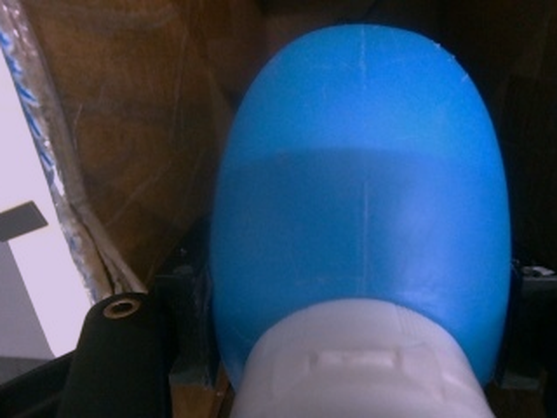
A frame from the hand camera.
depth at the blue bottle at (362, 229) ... 6 cm
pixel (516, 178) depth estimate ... 10 cm
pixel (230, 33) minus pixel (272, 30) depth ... -6 cm
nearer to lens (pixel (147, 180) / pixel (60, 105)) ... pixel (60, 105)
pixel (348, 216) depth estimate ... 6 cm
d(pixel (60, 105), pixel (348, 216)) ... 5 cm
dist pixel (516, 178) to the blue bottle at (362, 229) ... 7 cm
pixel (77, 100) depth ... 6 cm
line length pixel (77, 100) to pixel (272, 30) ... 16 cm
